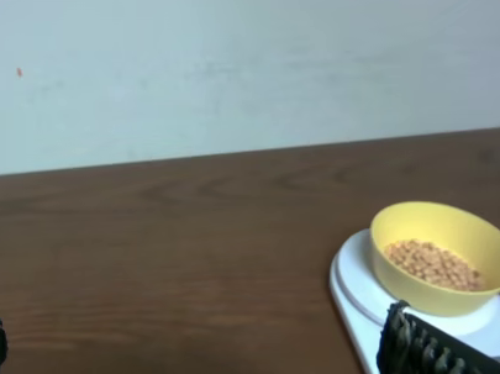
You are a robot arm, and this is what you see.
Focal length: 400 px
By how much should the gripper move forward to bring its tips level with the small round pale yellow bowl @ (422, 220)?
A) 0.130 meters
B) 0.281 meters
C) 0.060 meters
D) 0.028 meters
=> B)
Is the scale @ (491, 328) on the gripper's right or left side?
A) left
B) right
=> B)
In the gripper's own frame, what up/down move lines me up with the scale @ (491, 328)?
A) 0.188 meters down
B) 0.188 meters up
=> A)
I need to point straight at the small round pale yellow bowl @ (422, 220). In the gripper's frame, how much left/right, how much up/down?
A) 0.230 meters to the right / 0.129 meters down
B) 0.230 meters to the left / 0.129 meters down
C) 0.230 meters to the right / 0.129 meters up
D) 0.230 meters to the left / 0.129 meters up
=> A)
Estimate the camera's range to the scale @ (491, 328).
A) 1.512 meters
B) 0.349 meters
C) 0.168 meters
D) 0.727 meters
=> B)
